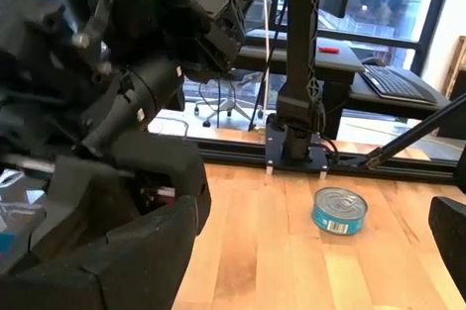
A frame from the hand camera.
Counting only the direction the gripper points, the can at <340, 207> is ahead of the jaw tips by 35.8cm.
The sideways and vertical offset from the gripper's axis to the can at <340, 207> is 8.5cm to the right and 20.0cm down.
